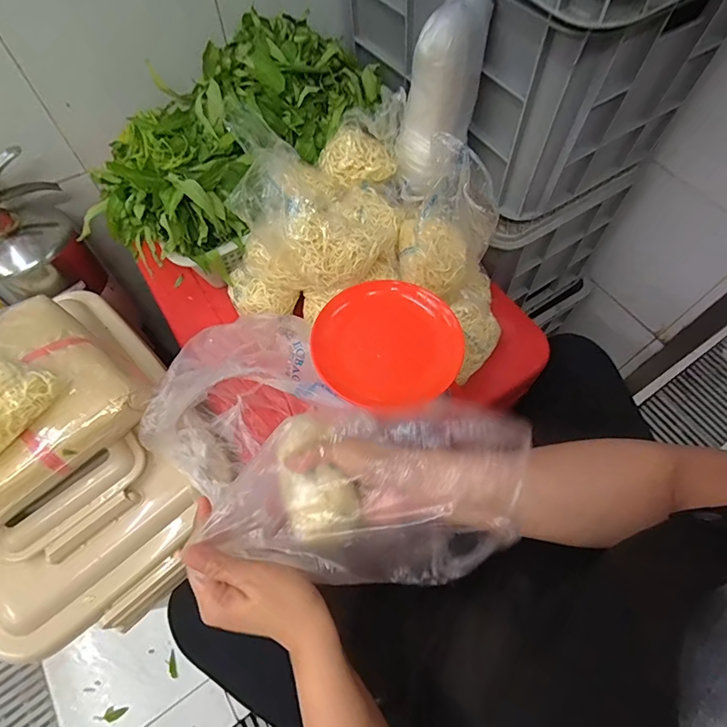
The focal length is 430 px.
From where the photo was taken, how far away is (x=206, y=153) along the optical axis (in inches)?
24.83

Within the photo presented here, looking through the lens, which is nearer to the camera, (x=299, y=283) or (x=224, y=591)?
(x=224, y=591)

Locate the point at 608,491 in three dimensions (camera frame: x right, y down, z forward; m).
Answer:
(0.208, 0.109, 0.365)

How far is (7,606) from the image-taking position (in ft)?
1.592

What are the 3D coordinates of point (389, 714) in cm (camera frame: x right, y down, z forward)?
(2.6, 34.2, 42.3)

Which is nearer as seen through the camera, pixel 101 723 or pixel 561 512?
pixel 561 512

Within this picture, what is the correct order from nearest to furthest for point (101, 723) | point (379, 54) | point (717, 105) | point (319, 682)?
point (319, 682), point (717, 105), point (379, 54), point (101, 723)

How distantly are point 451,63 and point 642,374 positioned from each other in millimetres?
813

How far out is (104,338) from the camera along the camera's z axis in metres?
0.667

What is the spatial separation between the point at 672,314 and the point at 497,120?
737 mm

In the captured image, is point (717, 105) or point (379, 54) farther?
point (379, 54)

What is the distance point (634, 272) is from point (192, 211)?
38.40 inches

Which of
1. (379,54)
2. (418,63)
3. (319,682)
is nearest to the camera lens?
(319,682)

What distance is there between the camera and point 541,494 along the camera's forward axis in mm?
386

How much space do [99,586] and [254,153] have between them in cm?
58.6

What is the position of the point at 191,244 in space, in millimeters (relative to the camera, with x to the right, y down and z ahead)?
(-241, -167, 607)

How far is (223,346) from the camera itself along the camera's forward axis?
0.531 metres

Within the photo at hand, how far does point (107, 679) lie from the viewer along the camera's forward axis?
0.930m

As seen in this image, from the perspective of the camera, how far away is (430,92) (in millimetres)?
536

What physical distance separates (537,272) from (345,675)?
75.7cm

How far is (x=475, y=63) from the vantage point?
1.863 feet

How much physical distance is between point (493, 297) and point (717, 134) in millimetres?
491

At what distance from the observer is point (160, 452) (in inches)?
21.16
